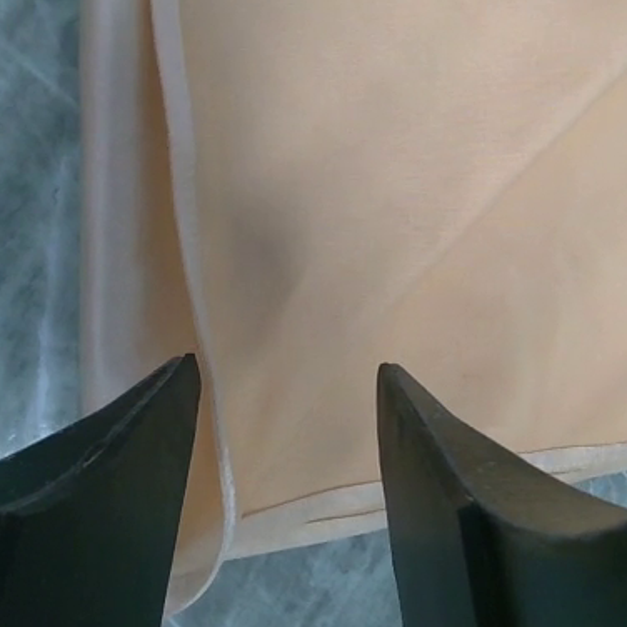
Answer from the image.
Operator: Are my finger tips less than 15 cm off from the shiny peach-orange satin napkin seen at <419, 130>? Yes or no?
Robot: yes
